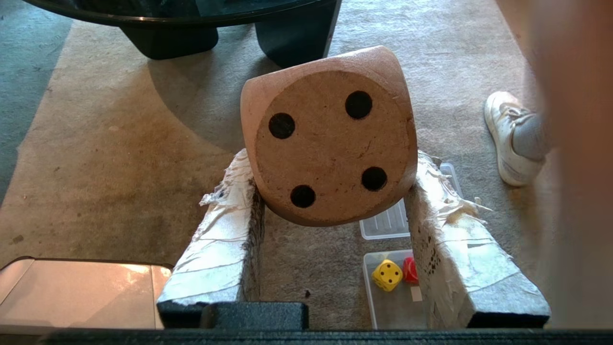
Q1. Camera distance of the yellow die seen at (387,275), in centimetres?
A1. Looks like 67.4 cm.

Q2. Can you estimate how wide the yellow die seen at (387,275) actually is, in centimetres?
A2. Roughly 5.4 cm.

